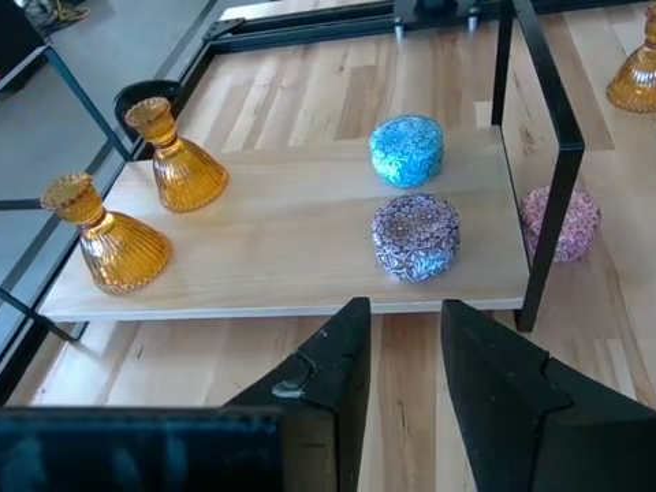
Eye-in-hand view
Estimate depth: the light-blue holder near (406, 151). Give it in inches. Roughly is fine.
14 inches or so.
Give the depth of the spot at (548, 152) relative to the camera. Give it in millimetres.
It's about 438 millimetres away.
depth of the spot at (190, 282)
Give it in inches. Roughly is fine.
It's 15 inches away.
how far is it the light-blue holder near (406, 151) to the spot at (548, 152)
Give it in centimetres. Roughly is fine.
My estimate is 18 centimetres.
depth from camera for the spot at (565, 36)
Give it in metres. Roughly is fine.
Roughly 0.58 metres.
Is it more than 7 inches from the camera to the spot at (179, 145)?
Yes
